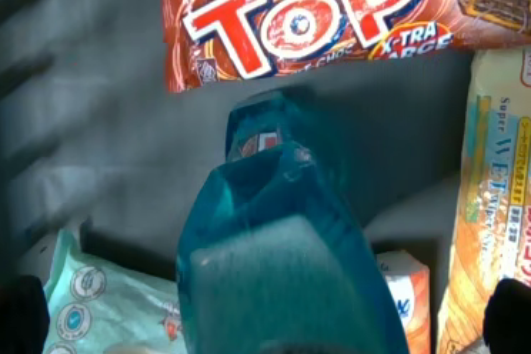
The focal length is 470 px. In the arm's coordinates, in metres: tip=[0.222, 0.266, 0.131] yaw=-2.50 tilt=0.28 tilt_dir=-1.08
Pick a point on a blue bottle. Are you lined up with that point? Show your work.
Blue bottle: at (281, 240)
Going straight down, the gripper lands at: (249, 170)
Gap right in the image ≈ 0.003 m
Gap up in the image ≈ 0.021 m (measured in the arm's xy plane; from this camera angle, the point appears below the landing spot)
Image right, in the arm's axes = (cos(yaw), sin(yaw)) = (cos(-2.50), sin(-2.50)) = (-0.801, -0.598)
Image up, in the arm's axes = (-sin(yaw), cos(yaw)) = (0.598, -0.801)
Move = gap right × image right + gap up × image up = 0.003 × (-0.801, -0.598) + 0.021 × (0.598, -0.801) = (0.010, -0.019) m
Target = tip + move = (0.222, 0.266) + (0.010, -0.019) = (0.232, 0.247) m
Length of the move = √(0.010² + (-0.019)²) = 0.021 m
Lined up (within 0.02 m)? 0.021 ≥ 0.02, so no
